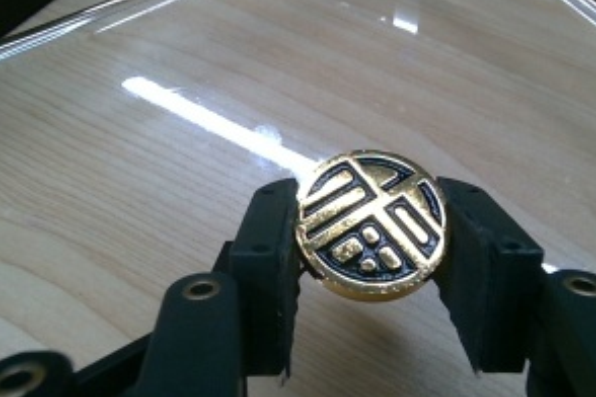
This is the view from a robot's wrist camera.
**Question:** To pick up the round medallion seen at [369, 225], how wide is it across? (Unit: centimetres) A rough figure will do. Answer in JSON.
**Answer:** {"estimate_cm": 3}

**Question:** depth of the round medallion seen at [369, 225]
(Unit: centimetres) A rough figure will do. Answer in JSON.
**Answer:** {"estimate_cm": 8}

